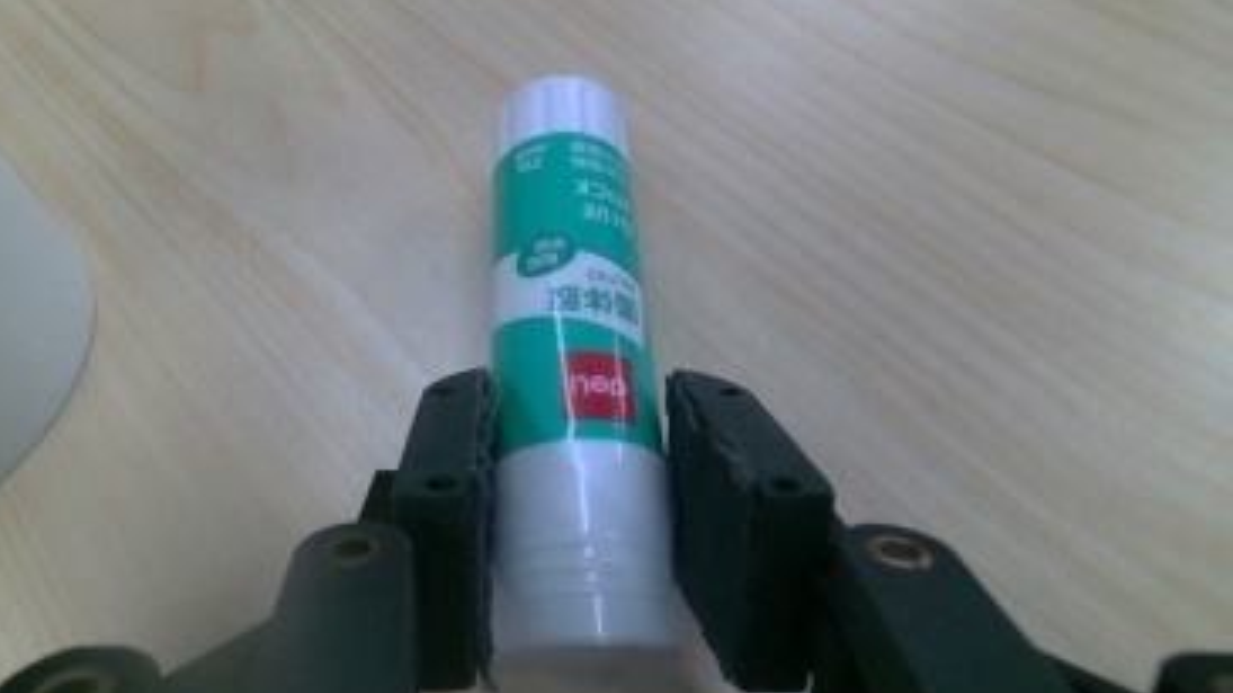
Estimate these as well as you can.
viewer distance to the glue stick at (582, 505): 84 mm
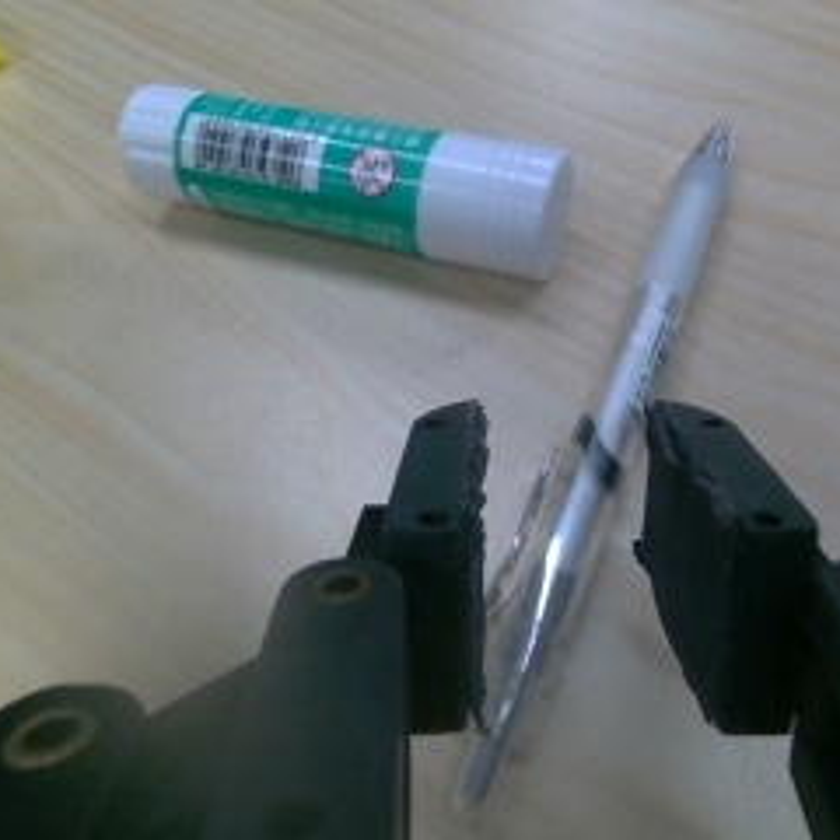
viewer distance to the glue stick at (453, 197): 145 mm
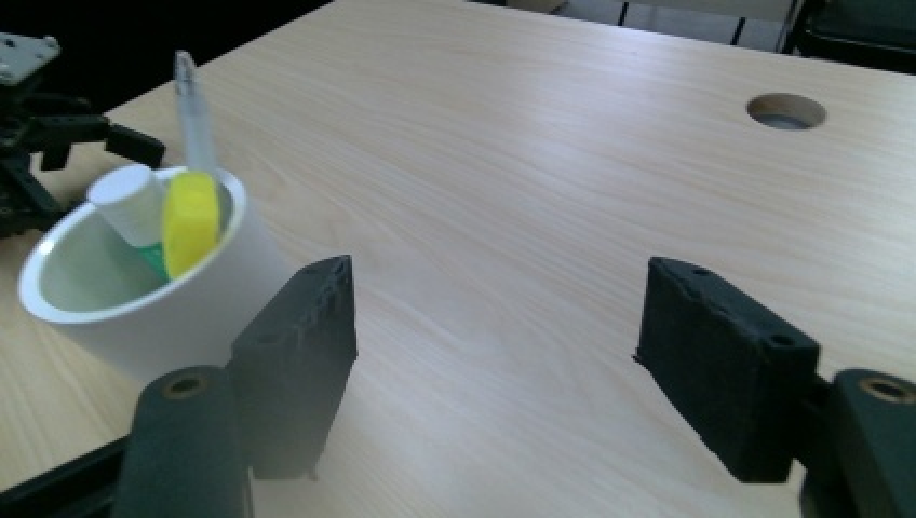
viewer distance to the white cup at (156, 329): 164 mm
